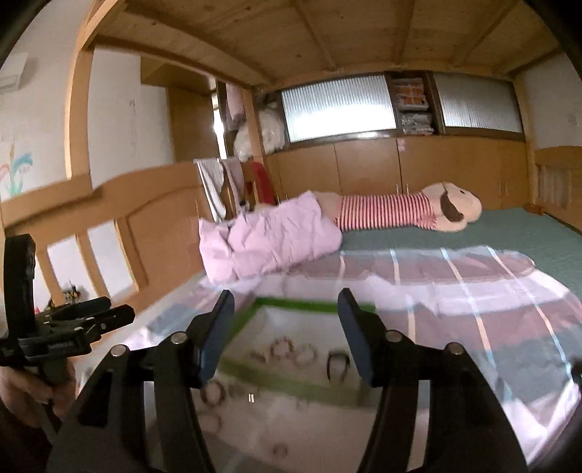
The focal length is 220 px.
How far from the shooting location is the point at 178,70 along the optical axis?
5.184 feet

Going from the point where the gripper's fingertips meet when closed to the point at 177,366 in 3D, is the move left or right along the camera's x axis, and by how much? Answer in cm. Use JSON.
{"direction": "left", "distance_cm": 4.2}

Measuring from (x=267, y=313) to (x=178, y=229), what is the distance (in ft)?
1.560

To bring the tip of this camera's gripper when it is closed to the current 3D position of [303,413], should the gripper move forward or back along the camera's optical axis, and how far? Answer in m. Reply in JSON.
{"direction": "forward", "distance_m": 0.143}

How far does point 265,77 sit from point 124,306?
1340mm

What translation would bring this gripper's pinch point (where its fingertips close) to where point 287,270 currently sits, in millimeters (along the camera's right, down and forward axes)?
(-1, 83, 665)

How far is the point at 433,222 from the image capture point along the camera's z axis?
0.901m

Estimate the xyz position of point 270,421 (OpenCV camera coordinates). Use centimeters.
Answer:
(-2.8, 29.2, 26.5)

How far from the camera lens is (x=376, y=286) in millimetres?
579

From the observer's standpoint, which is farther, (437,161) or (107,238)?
(107,238)

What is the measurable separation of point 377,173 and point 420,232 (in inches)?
18.93

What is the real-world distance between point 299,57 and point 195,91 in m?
2.029

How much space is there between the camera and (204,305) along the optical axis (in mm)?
645

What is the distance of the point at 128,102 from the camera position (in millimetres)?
1445

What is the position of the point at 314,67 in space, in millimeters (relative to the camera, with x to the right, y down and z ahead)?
(155, -993, 1032)

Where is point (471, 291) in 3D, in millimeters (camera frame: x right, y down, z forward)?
(491, 147, 435)

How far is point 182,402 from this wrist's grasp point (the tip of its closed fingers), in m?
0.087

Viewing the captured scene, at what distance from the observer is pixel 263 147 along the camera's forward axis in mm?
1372

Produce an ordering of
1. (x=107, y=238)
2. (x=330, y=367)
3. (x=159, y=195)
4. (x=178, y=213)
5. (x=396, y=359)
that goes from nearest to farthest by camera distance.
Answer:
1. (x=396, y=359)
2. (x=330, y=367)
3. (x=159, y=195)
4. (x=178, y=213)
5. (x=107, y=238)

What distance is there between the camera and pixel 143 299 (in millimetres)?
584

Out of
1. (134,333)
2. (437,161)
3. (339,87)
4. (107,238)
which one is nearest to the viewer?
(134,333)

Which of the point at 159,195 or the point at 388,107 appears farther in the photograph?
the point at 388,107

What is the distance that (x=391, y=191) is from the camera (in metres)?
1.224

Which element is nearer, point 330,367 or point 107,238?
point 330,367

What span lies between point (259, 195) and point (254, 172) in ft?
0.486

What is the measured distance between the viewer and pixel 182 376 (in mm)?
62

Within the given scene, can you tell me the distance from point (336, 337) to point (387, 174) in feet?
3.555
